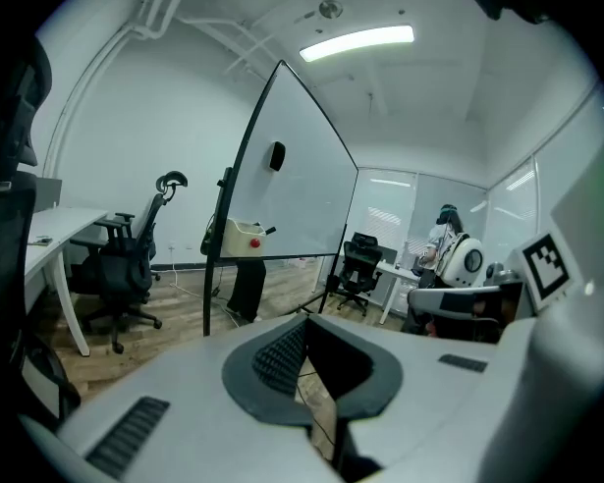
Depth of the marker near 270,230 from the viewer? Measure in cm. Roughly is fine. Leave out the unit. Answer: 52
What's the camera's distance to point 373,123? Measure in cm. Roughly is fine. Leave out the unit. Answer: 243
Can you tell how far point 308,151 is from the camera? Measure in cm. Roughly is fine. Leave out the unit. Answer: 72
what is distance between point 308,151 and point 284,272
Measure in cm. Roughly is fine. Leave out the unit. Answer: 255
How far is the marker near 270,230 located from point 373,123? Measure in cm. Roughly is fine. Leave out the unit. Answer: 349
